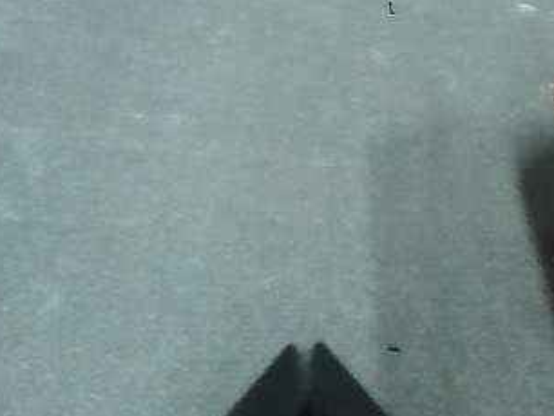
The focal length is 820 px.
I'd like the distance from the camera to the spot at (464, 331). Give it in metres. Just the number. 0.281
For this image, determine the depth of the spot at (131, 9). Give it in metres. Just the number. 0.458
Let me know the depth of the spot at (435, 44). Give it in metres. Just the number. 0.436
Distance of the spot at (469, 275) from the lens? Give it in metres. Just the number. 0.302
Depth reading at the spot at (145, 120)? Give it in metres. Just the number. 0.375
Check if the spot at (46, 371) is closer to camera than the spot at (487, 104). yes
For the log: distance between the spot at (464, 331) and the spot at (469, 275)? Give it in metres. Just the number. 0.028
